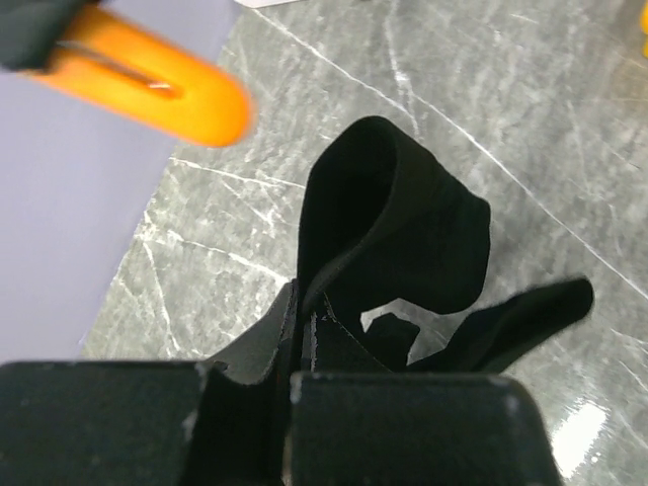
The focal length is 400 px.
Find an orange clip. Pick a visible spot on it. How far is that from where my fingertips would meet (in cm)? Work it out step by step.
Where the fingertips would meet: pixel (306, 292), depth ≈ 14.9 cm
Orange clip: pixel (108, 63), depth ≈ 6.4 cm
Forward = object depth - fingertip depth = 6.4 - 14.9 = -8.5 cm
Right of the fingertips ≈ -2.9 cm
Down from the fingertips ≈ -4.7 cm
Straight-line distance = sqrt(forward^2 + right^2 + down^2) = sqrt((-8.5)^2 + (-2.9)^2 + (-4.7)^2) = 10.1 cm
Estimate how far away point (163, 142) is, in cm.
55.0
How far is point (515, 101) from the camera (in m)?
0.392
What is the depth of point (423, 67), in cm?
43.4
